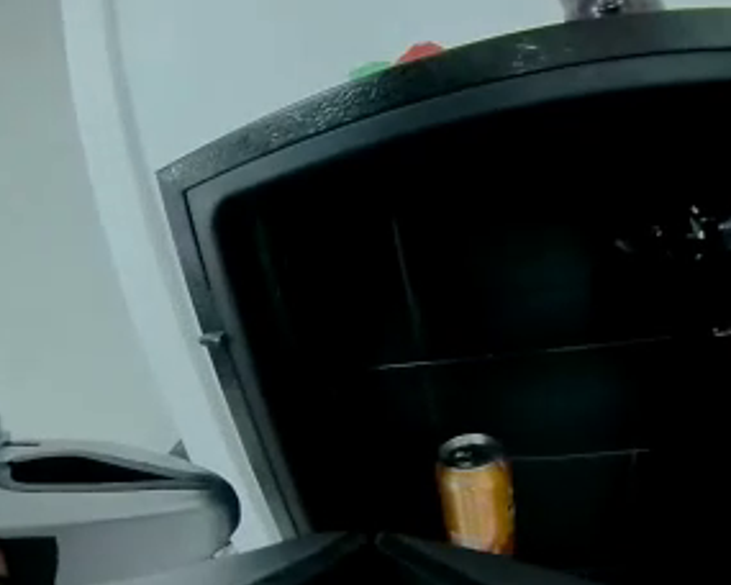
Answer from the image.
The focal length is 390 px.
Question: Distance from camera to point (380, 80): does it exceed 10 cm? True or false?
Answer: True

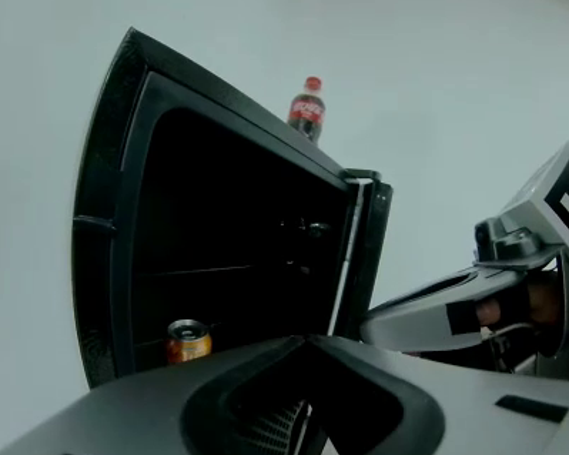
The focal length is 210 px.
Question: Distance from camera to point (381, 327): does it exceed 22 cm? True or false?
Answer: False

